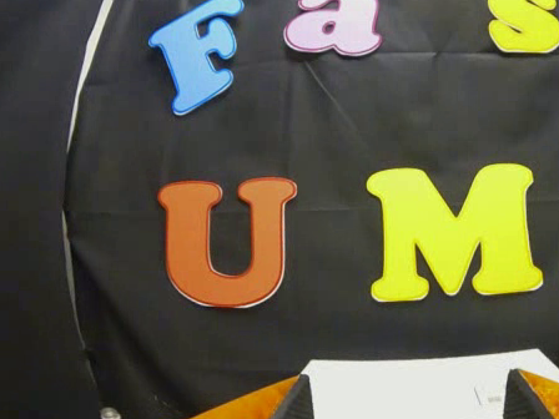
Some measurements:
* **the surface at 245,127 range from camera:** 83 cm.
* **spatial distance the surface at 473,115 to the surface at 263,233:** 50 cm.
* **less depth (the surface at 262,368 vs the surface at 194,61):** The surface at 262,368.
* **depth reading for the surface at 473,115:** 70 cm.
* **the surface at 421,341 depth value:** 70 cm.
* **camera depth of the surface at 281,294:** 77 cm.
